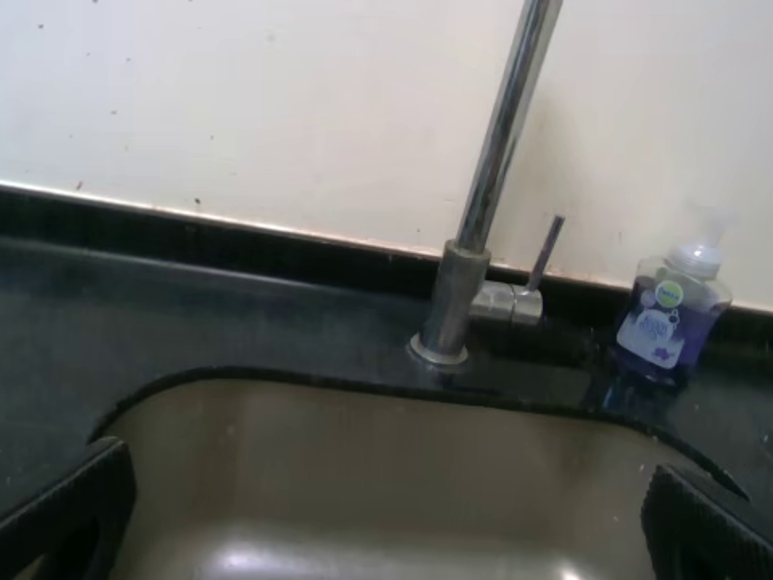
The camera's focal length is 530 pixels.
Prompt: As pictured, is the soap bottle at x=670, y=314 to the right or the left of the gripper fingers?
Response: Right.

Prompt: Down or up in the picture: which way must the faucet at x=496, y=178 go to end up at the soap bottle at x=670, y=314?
Response: Down.

Prompt: To reach the soap bottle at x=670, y=314, does the faucet at x=496, y=178 need to go left or right, judging by the image?
Response: Right.

Prompt: Advancing 60 centimeters: do the gripper fingertips pass the faucet at x=496, y=178? Return a boolean.
Response: True

